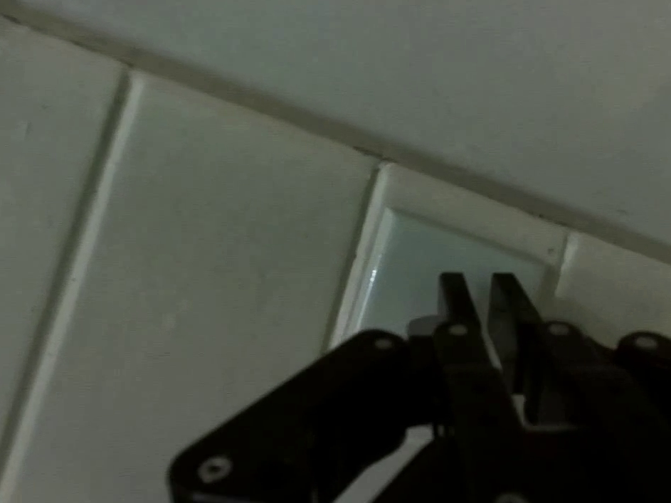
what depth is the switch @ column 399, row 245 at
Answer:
The switch @ column 399, row 245 sits about 179 mm away.
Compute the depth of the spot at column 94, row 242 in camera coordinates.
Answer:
The camera is 159 mm from the spot at column 94, row 242.
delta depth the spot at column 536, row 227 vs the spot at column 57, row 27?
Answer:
The gap is 47 mm.
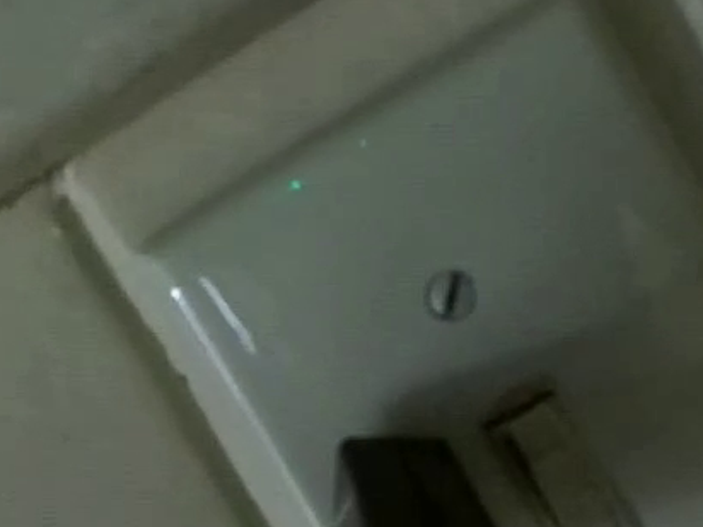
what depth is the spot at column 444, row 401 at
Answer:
The spot at column 444, row 401 sits about 173 mm away.
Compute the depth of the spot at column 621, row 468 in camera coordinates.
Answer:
The camera is 173 mm from the spot at column 621, row 468.
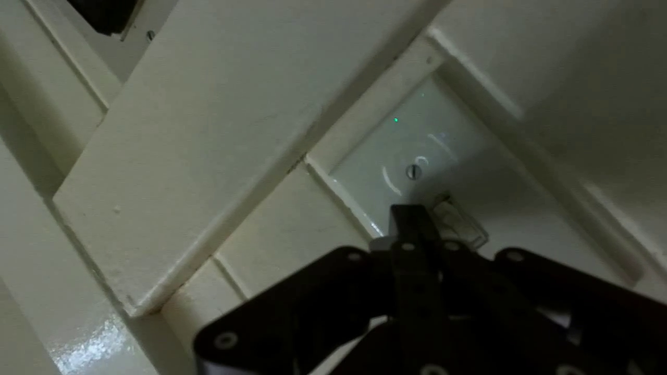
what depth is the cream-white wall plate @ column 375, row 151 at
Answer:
The cream-white wall plate @ column 375, row 151 sits about 176 mm away.
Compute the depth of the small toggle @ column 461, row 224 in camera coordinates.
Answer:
The camera is 163 mm from the small toggle @ column 461, row 224.
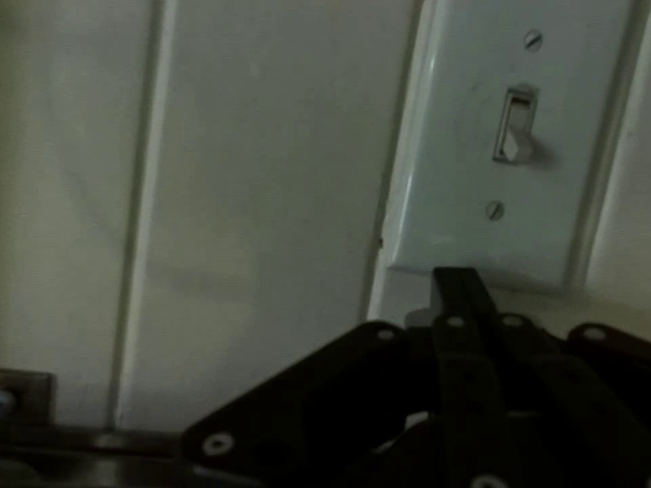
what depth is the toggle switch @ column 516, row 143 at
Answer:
The toggle switch @ column 516, row 143 sits about 170 mm away.
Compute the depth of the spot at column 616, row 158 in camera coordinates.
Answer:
The camera is 179 mm from the spot at column 616, row 158.
